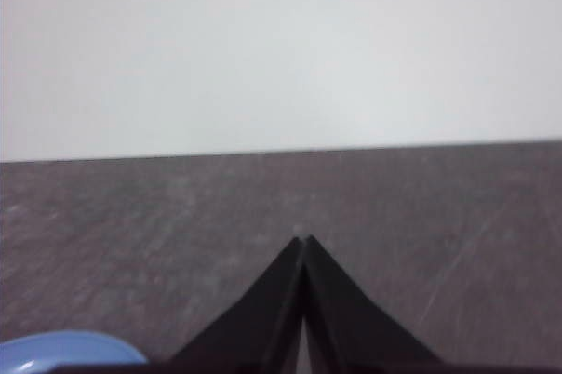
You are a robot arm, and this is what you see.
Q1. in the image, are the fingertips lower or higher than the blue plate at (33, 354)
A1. higher

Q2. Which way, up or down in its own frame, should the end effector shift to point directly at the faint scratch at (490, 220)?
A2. down

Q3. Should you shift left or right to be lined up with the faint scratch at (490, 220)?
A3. right

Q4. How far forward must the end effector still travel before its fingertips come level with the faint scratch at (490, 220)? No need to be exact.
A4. 0.32 meters

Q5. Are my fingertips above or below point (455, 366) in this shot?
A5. above

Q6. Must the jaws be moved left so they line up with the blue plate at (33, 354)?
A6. yes

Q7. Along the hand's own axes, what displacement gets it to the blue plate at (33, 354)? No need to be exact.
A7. left 0.20 meters, down 0.18 meters, forward 0.13 meters

